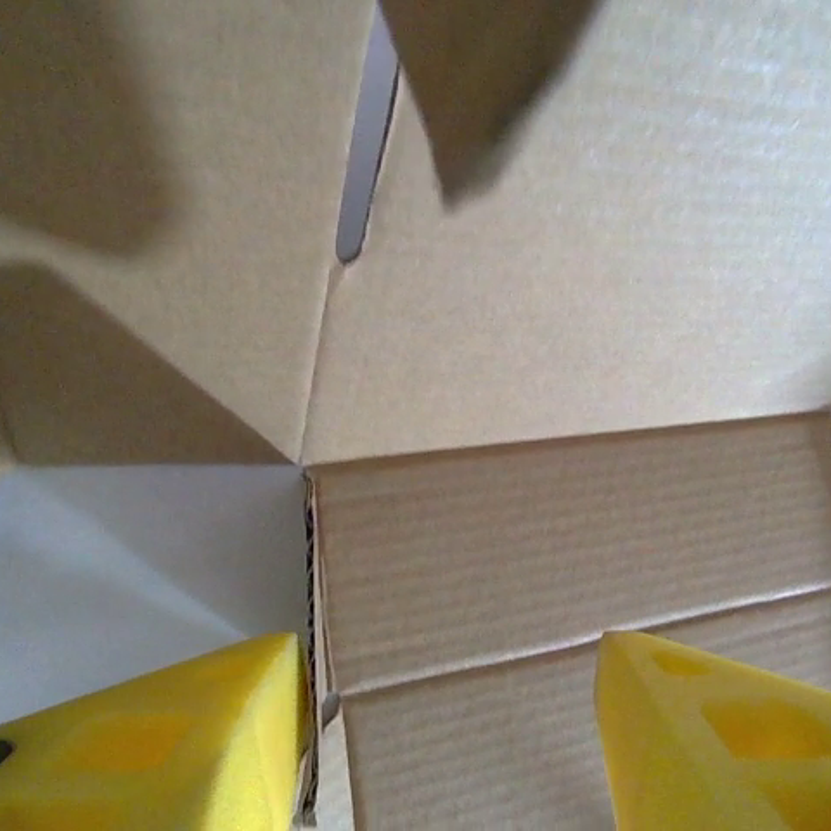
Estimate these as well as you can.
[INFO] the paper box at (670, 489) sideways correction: Right 57 millimeters.
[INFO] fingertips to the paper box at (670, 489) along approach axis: 79 millimeters.
